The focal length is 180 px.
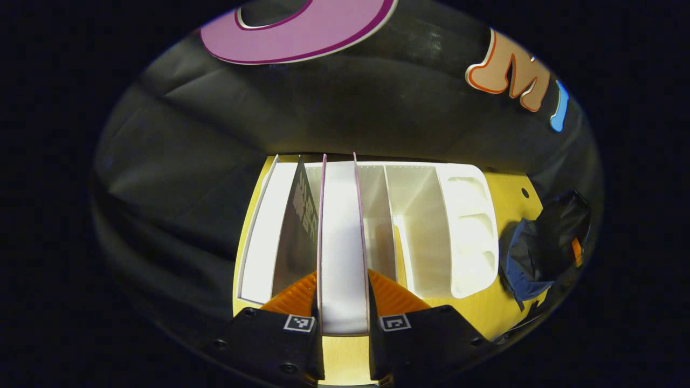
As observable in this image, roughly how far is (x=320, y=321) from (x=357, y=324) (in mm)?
21

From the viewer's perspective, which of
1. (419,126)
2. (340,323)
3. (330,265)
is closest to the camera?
(340,323)

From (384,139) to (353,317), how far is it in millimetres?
262

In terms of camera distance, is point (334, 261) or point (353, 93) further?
point (353, 93)

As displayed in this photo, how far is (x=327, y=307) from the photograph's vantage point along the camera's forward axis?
79 millimetres

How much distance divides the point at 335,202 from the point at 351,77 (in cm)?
15.7

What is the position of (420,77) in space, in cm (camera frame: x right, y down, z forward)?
(8.9, -15.8, 13.8)

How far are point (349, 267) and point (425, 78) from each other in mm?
232

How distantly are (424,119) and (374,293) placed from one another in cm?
24.6

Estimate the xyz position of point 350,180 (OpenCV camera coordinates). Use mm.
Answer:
(5, -14, 141)

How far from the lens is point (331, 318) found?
0.242 ft

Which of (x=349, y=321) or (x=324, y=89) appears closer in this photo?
(x=349, y=321)

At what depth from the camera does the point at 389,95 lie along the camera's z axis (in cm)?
17.0

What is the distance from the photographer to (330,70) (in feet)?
0.446

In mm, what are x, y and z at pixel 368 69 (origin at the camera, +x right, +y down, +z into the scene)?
(26, -156, 135)

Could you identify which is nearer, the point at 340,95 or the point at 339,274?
the point at 339,274

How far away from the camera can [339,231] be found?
0.113 metres

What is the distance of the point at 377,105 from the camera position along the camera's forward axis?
0.188 metres

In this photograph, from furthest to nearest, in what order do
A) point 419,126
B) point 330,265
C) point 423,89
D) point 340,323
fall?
1. point 419,126
2. point 423,89
3. point 330,265
4. point 340,323

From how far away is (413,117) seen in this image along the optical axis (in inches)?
8.01

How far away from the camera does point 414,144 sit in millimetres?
263

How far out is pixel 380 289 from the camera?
0.297 feet

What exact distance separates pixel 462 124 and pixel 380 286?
0.931 ft
